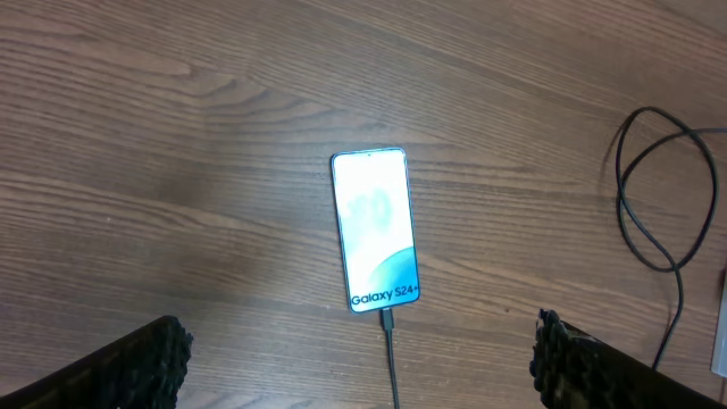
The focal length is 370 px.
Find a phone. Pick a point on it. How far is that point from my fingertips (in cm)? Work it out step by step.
Where the fingertips would meet: pixel (360, 335), depth: about 9.5 cm
Phone: pixel (369, 170), depth: about 36.0 cm
Forward = object depth - fingertip depth = 36.0 - 9.5 = 26.5 cm
Right of the fingertips: about 0.6 cm
Down from the fingertips: about -6.7 cm
Straight-line distance = sqrt(forward^2 + right^2 + down^2) = sqrt(26.5^2 + 0.6^2 + (-6.7)^2) = 27.3 cm
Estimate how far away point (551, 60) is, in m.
0.427
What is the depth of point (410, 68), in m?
0.379
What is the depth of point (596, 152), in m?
0.449
